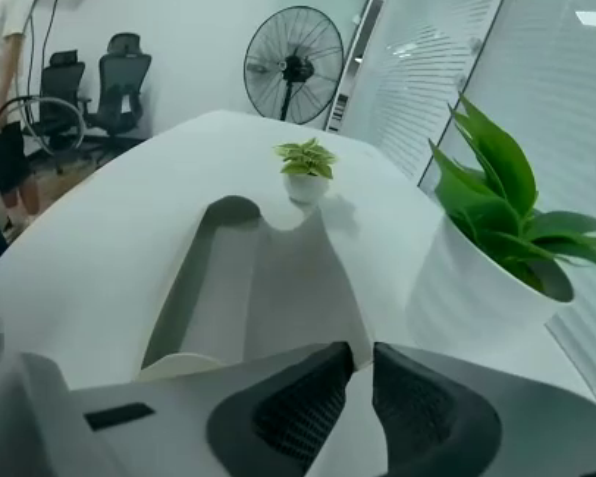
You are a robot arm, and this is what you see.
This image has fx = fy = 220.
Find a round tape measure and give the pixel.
no round tape measure in view
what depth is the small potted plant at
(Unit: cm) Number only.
25.1
